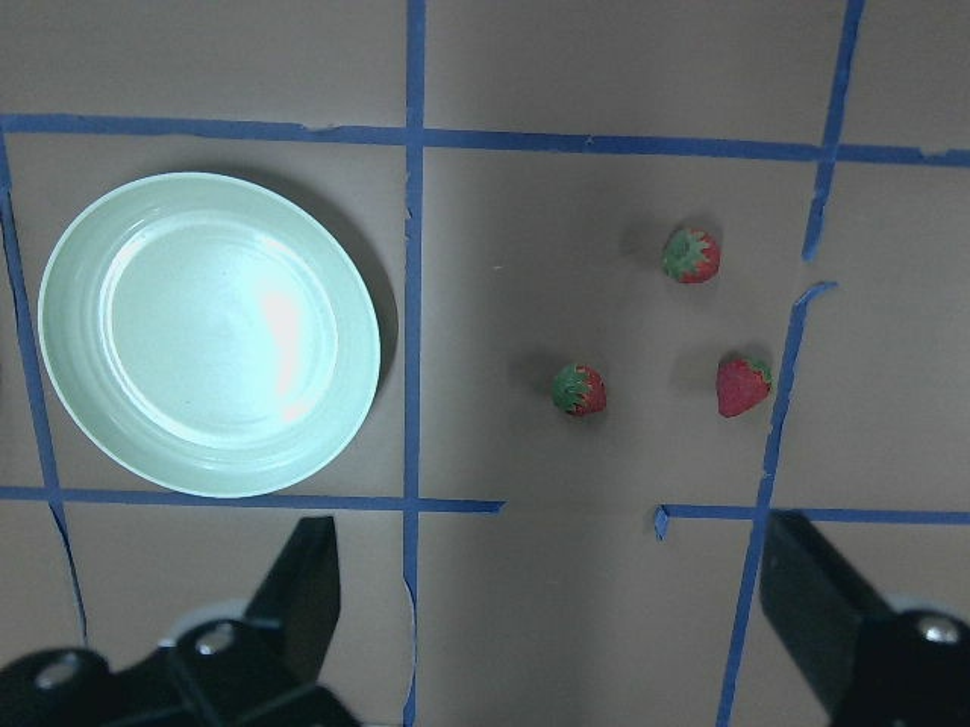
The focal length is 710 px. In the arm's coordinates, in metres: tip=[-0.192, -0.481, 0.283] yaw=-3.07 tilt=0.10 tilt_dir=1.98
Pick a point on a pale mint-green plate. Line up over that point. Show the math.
Pale mint-green plate: at (209, 344)
Spot straight below the gripper: (511, 288)
Error right in the picture ≈ -0.185 m
Error up in the picture ≈ -0.030 m
Picture right, in the arm's axes = (cos(yaw), sin(yaw)) = (cos(-3.07), sin(-3.07)) = (-0.997, -0.072)
Picture up, in the arm's axes = (-sin(yaw), cos(yaw)) = (0.072, -0.997)
Move = error right * picture right + error up * picture up = -0.185 * (-0.997, -0.072) + (-0.030) * (0.072, -0.997) = (0.182, 0.043) m
Target = tip + move = (-0.192, -0.481) + (0.182, 0.043) = (-0.010, -0.438) m
Length of the move = sqrt(0.182^2 + 0.043^2) = 0.187 m
Already lined up (within 0.02 m)? 0.187 >= 0.02, so no
